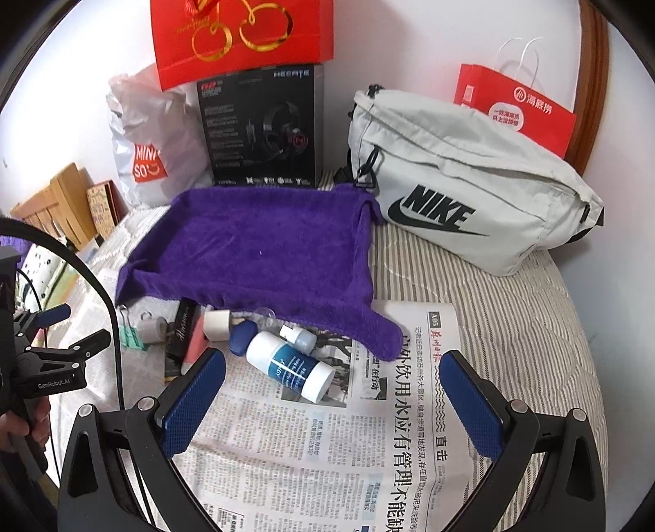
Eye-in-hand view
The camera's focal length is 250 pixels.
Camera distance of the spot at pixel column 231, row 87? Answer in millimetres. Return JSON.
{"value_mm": 298}
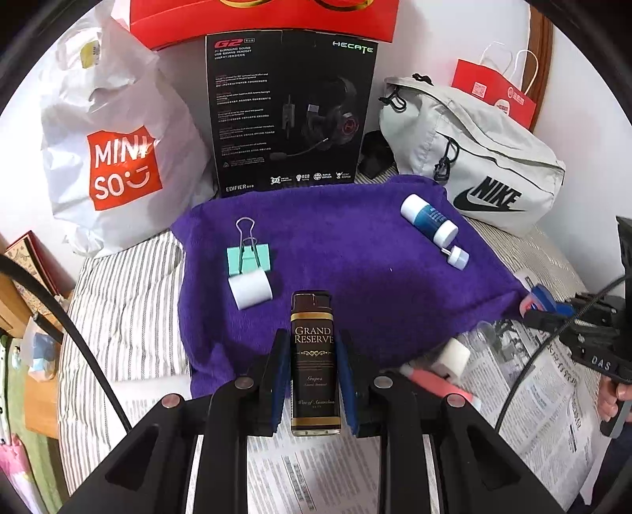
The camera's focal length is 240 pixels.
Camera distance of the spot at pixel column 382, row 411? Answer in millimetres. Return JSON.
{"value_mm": 67}
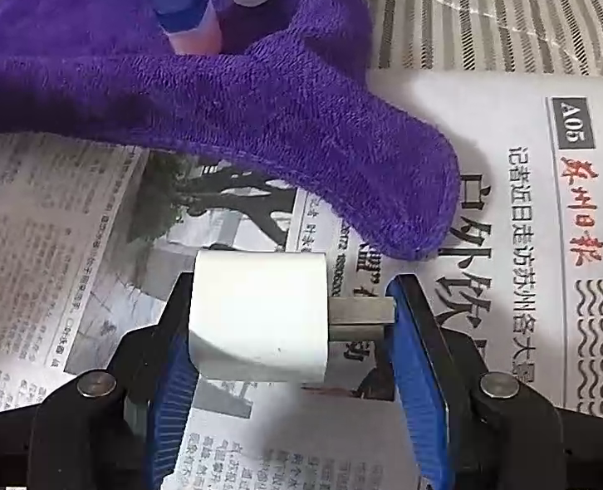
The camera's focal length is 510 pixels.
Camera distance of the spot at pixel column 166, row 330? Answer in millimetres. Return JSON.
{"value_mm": 98}
